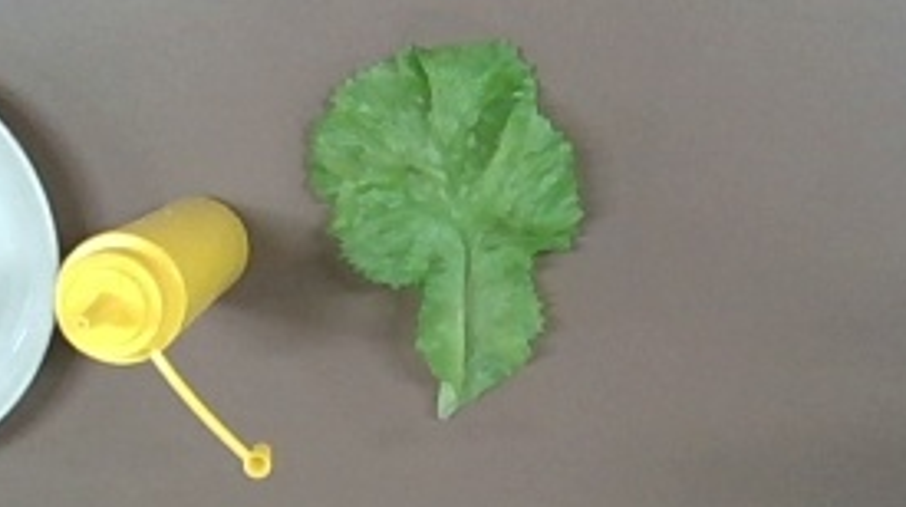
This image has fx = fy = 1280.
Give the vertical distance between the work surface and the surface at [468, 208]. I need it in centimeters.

Approx. 2.0 cm.

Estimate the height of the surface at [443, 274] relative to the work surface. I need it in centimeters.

Approx. 2.3 cm.

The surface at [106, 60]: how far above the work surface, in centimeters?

Approx. 0.0 cm.

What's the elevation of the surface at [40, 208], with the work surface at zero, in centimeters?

Approx. 2.0 cm.

